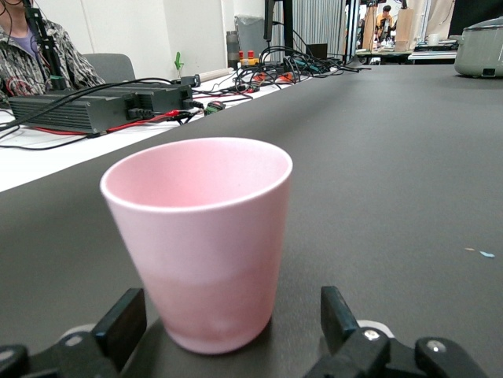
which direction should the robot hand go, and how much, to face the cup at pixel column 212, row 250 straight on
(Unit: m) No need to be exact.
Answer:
left: 0.00 m; up: 0.05 m
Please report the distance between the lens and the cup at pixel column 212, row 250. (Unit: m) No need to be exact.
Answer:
0.10 m
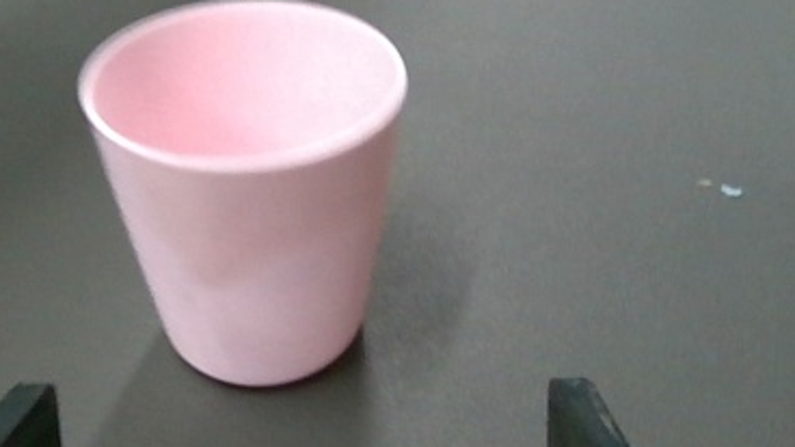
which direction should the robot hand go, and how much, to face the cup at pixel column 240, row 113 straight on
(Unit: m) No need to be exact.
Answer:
left: 0.02 m; up: 0.06 m
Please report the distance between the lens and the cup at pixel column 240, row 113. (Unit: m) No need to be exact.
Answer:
0.24 m
